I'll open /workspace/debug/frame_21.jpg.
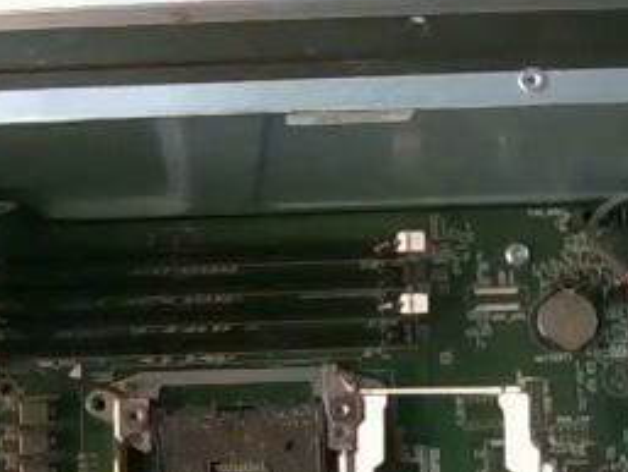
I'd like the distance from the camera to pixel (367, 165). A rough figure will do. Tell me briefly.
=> Measured from the camera, pixel (367, 165) is 28 cm away.
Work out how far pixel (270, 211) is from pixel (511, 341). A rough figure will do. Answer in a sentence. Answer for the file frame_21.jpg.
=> A straight line from pixel (270, 211) to pixel (511, 341) would be 9 cm long.
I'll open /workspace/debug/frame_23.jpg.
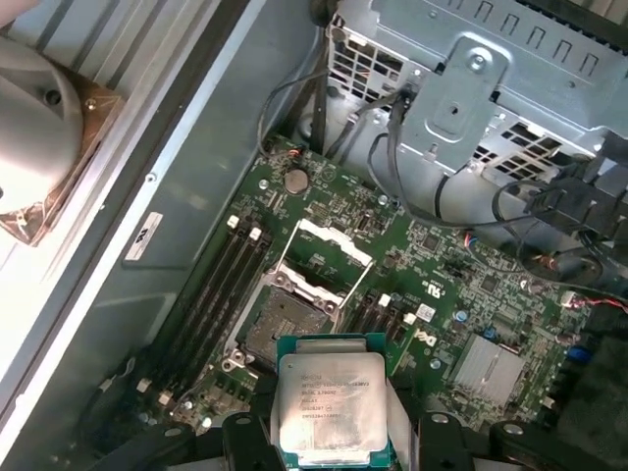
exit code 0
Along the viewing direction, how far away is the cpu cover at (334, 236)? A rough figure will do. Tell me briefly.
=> The depth of the cpu cover at (334, 236) is 32 cm.
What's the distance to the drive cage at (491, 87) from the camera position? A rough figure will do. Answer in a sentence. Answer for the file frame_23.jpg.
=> The drive cage at (491, 87) lies at roughly 25 cm from the camera.
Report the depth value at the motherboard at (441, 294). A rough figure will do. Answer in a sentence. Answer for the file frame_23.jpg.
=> Measured from the camera, the motherboard at (441, 294) is 32 cm away.
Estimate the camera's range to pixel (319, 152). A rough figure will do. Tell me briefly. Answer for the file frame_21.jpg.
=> Pixel (319, 152) has a depth from the camera of 26 cm.
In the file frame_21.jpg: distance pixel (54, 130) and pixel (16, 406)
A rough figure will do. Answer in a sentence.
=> In the real scene, pixel (54, 130) and pixel (16, 406) are separated by 12 cm, point to point.
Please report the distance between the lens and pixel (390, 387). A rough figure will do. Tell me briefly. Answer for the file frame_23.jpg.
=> The depth at pixel (390, 387) is 15 cm.
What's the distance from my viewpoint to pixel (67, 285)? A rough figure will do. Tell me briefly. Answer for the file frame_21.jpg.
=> Pixel (67, 285) lies at roughly 33 cm from the camera.
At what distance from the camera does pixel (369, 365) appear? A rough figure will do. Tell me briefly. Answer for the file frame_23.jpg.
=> Along the camera's viewing axis, pixel (369, 365) is 16 cm out.
